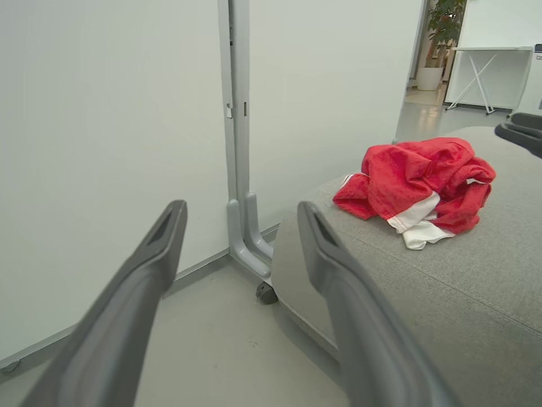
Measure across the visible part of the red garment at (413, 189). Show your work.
Actual size ≈ 13.1 cm
Edge pixels: (413, 224), (415, 141)
Apparent size = √((415 − 413)² + (224 − 141)²) = 83 px
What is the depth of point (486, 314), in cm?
30.9
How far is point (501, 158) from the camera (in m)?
0.624
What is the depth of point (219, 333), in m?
0.645
